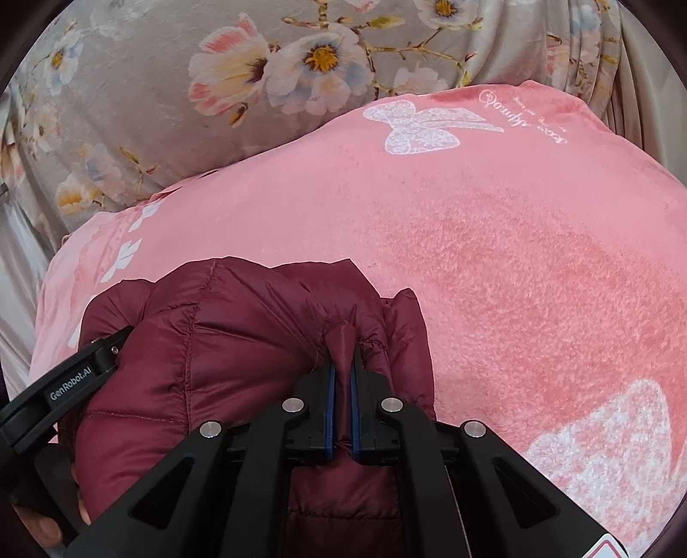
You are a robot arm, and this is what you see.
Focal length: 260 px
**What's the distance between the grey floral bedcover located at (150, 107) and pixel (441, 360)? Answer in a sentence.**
The distance separating the grey floral bedcover located at (150, 107) and pixel (441, 360) is roughly 63.3 centimetres.

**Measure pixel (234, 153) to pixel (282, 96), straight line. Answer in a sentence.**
The actual distance between pixel (234, 153) and pixel (282, 96) is close to 17.4 centimetres.

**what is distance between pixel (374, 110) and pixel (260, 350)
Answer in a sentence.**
A string stretched from pixel (374, 110) to pixel (260, 350) would measure 54.0 centimetres.

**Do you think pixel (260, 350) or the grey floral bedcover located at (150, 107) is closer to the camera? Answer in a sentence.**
For pixel (260, 350) versus the grey floral bedcover located at (150, 107), closer to the camera is pixel (260, 350).

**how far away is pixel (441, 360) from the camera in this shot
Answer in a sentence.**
In this image, the depth of pixel (441, 360) is roughly 12.5 centimetres.

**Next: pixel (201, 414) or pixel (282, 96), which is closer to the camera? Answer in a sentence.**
In the comparison between pixel (201, 414) and pixel (282, 96), the closer to the camera is pixel (201, 414).

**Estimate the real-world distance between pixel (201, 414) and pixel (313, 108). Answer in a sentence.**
The estimated distance from pixel (313, 108) to pixel (201, 414) is 57.0 centimetres.

